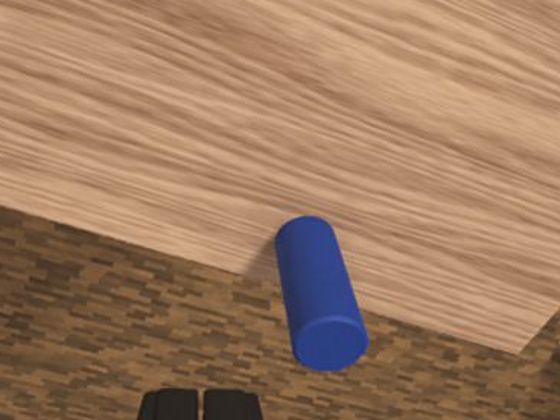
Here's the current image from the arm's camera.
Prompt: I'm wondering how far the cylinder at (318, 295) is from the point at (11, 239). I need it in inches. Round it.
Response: They're about 45 inches apart.

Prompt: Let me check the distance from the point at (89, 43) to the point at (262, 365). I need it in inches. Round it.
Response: Around 52 inches.

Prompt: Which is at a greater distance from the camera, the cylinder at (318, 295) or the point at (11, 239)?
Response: I think the point at (11, 239).

